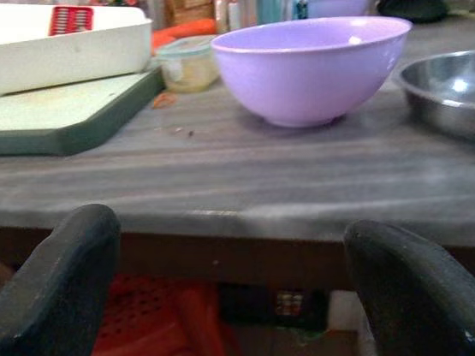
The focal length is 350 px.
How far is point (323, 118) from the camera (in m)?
0.240
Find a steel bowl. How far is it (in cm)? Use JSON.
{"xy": [442, 85], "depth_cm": 25.6}
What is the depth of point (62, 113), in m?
0.296
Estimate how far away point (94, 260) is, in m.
0.078
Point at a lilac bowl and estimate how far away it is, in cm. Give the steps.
Position in the image: (300, 73)
Endpoints: (224, 82), (394, 62)
Size in the image = √((394 − 224)² + (82 − 62)²) = 171 px
Physical size ≈ 11.2 cm
Distance from the camera = focal length × physical size ÷ size in the image = 350 × 11.2 ÷ 171 = 22.9 cm
